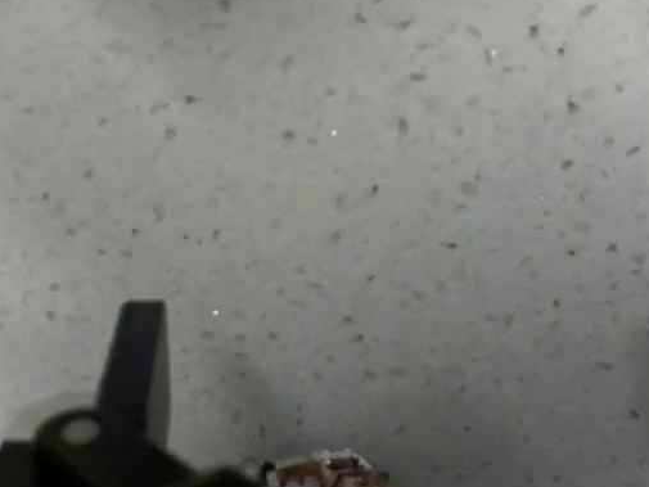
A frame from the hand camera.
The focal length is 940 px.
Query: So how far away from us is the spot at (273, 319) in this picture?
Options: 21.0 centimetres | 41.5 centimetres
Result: 21.0 centimetres
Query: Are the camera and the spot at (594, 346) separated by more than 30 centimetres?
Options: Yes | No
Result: No
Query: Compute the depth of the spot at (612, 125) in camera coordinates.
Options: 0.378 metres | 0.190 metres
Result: 0.190 metres
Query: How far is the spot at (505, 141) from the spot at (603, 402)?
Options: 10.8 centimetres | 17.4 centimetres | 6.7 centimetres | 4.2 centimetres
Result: 6.7 centimetres
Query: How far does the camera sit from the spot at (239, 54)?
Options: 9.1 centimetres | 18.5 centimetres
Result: 18.5 centimetres
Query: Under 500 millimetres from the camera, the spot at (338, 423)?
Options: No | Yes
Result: Yes
